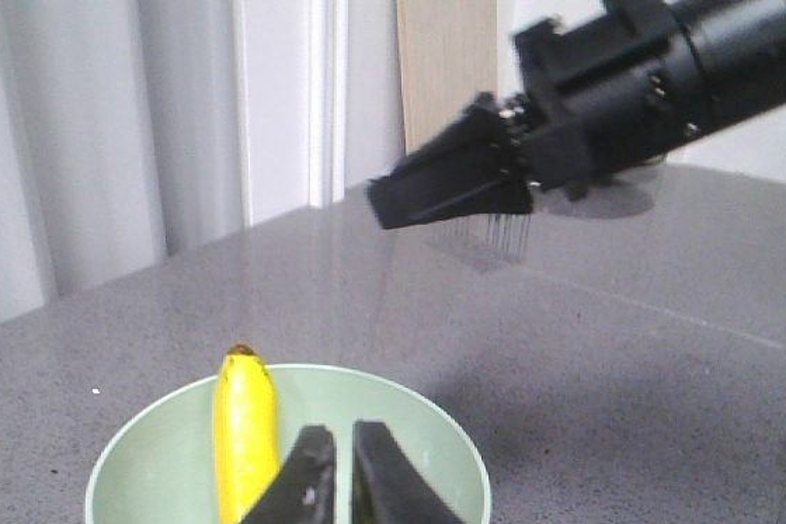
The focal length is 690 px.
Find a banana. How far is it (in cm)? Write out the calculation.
Location: (246, 408)
Opposite edges: (214, 439), (277, 439)
Span in pixels = 277 - 214 = 63 px
Actual span ≈ 3.6 cm
Distance from the camera = focal length * actual span / span in pixels = 690 * 3.6 / 63 = 39.4 cm
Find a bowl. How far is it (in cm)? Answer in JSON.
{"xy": [152, 520], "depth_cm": 37.4}
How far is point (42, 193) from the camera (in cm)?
66.6
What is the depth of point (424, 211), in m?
0.313
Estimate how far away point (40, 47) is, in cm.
62.1
